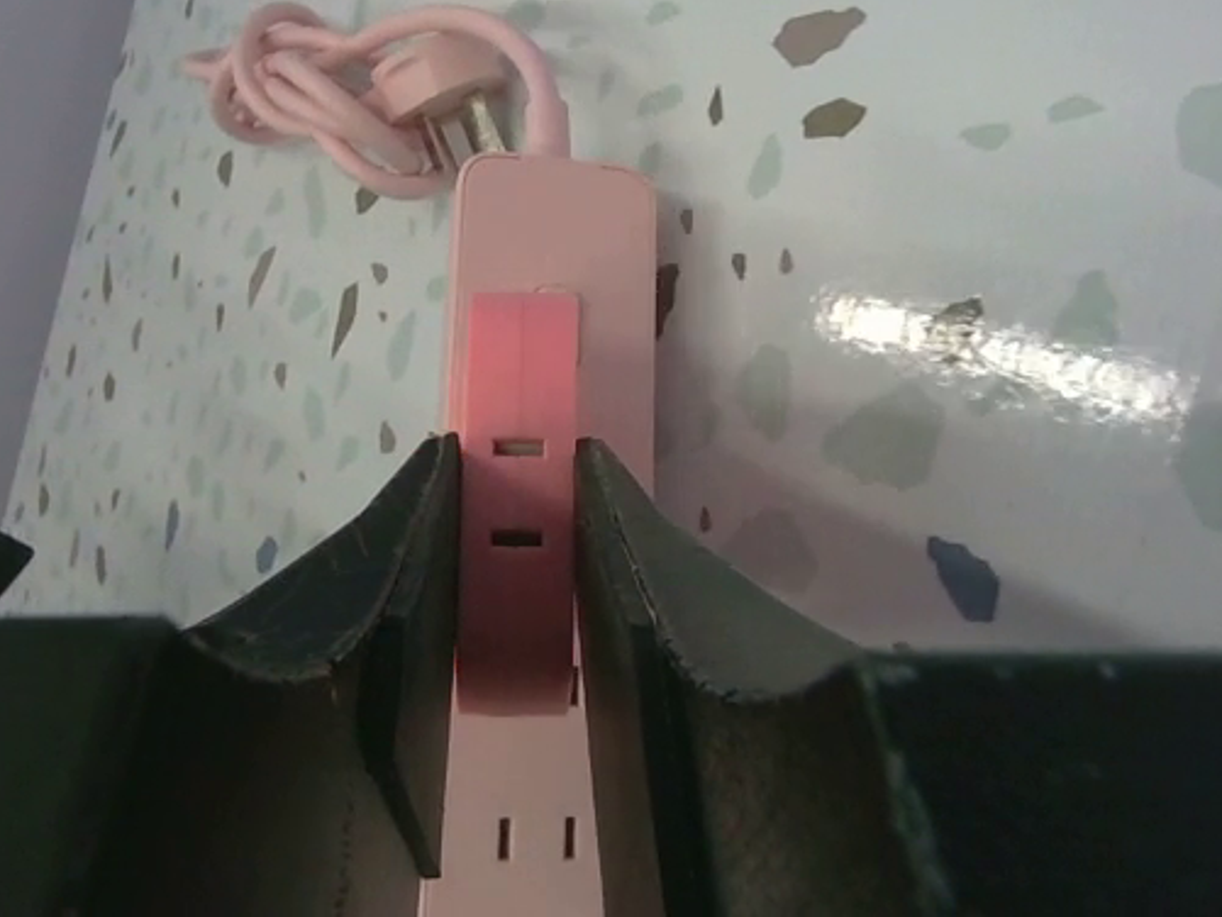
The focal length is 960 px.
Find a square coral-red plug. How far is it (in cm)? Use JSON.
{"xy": [520, 369], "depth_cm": 14.1}
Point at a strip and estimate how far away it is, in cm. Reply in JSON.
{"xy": [552, 235], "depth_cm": 20.2}
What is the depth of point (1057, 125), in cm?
16.1
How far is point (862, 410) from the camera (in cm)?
18.0
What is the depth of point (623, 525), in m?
0.10
